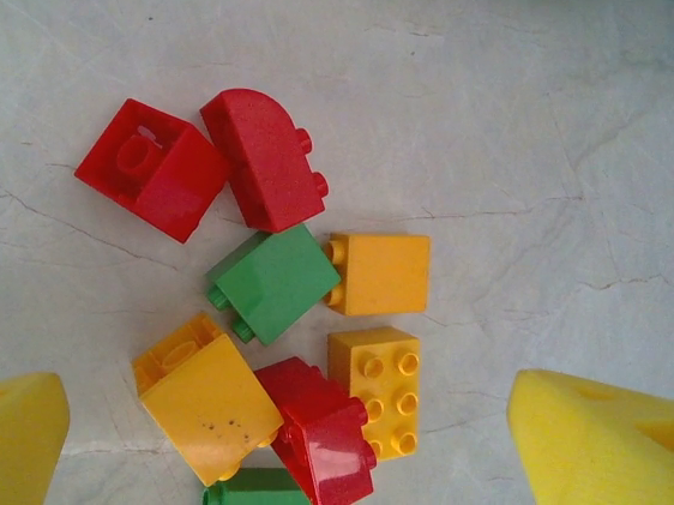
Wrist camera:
Q: If pixels are streamed from the bottom row upward, does the green brick at pixel (275, 276) arrive after the red lego at pixel (152, 163)?
A: no
Q: If this photo were flipped top-to-bottom, on which side would the red lego at pixel (152, 163) appear, left or right?
A: left
Q: Held up as a printed transparency and seen from its reverse side, which side of the orange-yellow brick at pixel (374, 364) would the red lego at pixel (152, 163) be on, left or right?
A: right
